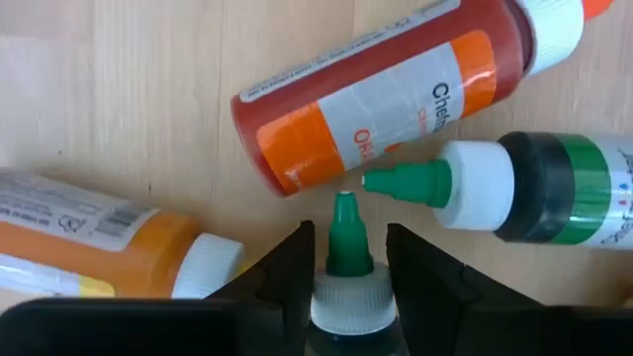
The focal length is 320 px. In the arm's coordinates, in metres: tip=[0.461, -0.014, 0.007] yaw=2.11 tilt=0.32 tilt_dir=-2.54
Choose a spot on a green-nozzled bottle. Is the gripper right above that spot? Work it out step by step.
Green-nozzled bottle: pixel (345, 246)
Going straight down, the gripper lands at: (349, 237)
Error right in the picture: about -0.003 m
Error up in the picture: about -0.001 m
Picture right, in the arm's axes = (cos(yaw), sin(yaw)) = (cos(2.11), sin(2.11)) = (-0.513, 0.858)
Picture up, in the arm's axes = (-sin(yaw), cos(yaw)) = (-0.858, -0.513)
Move = error right * picture right + error up * picture up = -0.003 * (-0.513, 0.858) + (-0.001) * (-0.858, -0.513) = (0.002, -0.002) m
Goal = tip + move = (0.461, -0.014) + (0.002, -0.002) = (0.463, -0.016) m
Length of the move = sqrt(0.002^2 + (-0.002)^2) = 0.003 m
Lined up (within 0.02 m)? 0.003 < 0.02, so yes
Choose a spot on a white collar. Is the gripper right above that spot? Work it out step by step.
White collar: pixel (476, 186)
Going straight down, the gripper lands at: (349, 237)
Error right in the picture: about 0.034 m
Error up in the picture: about 0.018 m
Picture right, in the arm's axes = (cos(yaw), sin(yaw)) = (cos(2.11), sin(2.11)) = (-0.513, 0.858)
Picture up, in the arm's axes = (-sin(yaw), cos(yaw)) = (-0.858, -0.513)
Move = error right * picture right + error up * picture up = 0.034 * (-0.513, 0.858) + 0.018 * (-0.858, -0.513) = (-0.033, 0.020) m
Goal = tip + move = (0.461, -0.014) + (-0.033, 0.020) = (0.428, 0.006) m
Length of the move = sqrt((-0.033)^2 + 0.020^2) = 0.039 m
Lined up (within 0.02 m)? 0.039 >= 0.02, so no
